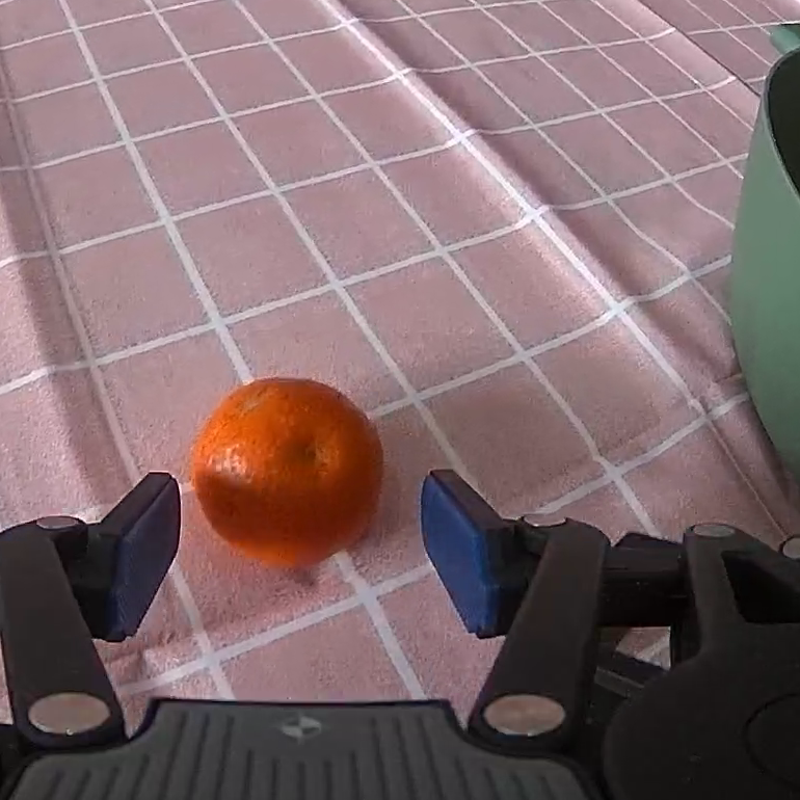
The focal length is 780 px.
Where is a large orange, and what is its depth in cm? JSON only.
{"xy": [286, 461], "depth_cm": 15.9}
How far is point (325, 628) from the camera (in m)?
0.167
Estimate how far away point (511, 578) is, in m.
0.100
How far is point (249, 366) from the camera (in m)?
0.215
